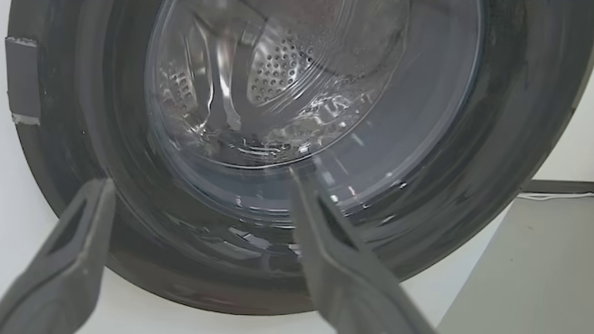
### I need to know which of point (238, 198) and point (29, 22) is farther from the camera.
I think point (238, 198).

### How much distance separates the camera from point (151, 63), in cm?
Point (151, 63) sits about 32.7 centimeters away.

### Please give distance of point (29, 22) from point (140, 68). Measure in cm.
Approximately 8.8 centimeters.

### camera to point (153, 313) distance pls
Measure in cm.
The camera is 48.3 centimeters from point (153, 313).

